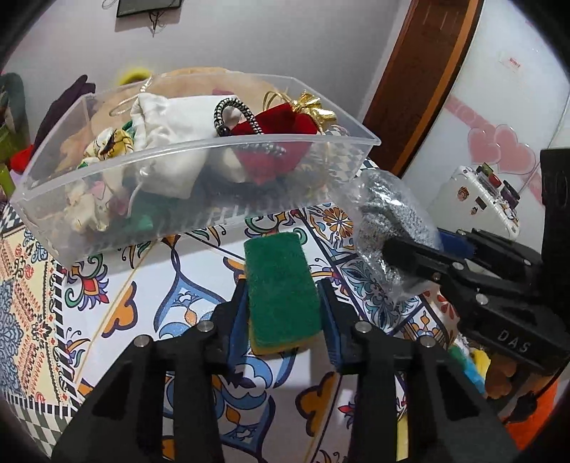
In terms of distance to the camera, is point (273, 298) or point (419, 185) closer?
point (273, 298)

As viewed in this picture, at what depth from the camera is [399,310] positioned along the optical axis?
151 millimetres

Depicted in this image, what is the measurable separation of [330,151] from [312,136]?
0.02 meters

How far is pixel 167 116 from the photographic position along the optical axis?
12.1 cm

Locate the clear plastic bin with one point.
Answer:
(200, 221)

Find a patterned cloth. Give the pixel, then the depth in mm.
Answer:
[150, 313], 108 mm

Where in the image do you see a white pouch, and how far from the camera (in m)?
(167,121), 0.120 m

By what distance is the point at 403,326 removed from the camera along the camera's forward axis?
0.465 ft

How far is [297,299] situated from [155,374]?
7.4 cm

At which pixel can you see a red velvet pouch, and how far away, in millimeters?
(285, 125), 167 millimeters

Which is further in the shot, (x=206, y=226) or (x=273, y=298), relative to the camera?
(x=206, y=226)

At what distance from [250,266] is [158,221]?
7.0 cm

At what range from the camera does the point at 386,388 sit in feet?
0.15

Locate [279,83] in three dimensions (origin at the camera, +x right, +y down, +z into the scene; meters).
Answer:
(-0.007, -0.180, 0.225)

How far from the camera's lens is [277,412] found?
9.1 centimetres

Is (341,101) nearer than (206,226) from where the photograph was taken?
No

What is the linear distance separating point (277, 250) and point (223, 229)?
5.9 centimetres

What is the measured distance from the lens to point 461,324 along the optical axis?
0.07m

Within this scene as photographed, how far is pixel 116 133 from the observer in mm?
102

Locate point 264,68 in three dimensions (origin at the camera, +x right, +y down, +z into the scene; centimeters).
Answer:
(-15.9, -120.5, 130.0)

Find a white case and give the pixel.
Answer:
[481, 199]

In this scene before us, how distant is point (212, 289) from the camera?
0.424 ft
